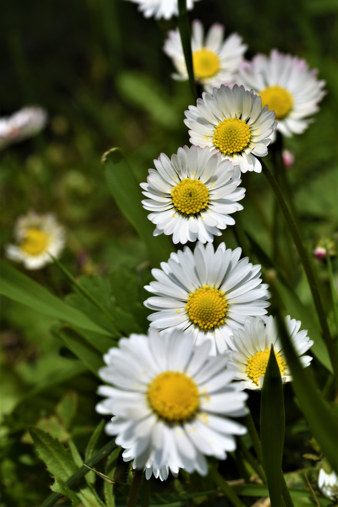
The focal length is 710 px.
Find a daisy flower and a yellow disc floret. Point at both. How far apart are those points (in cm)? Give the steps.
Daisy flower: at (170, 403), depth ~ 10.5 cm
Yellow disc floret: at (173, 396), depth ~ 10.6 cm
Difference across the image ~ 0.1 cm
Depth difference = 10.6 - 10.5 = 0.1 cm
Straight-line distance = sqrt(difference across the image**2 + depth difference**2) = sqrt(0.1**2 + 0.1**2) = 0.1 cm
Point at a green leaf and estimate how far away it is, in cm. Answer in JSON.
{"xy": [134, 204], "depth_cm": 15.6}
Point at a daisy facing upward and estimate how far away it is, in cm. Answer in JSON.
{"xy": [206, 55], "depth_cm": 18.1}
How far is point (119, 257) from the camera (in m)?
0.247
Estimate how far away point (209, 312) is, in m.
0.126
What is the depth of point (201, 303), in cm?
12.6
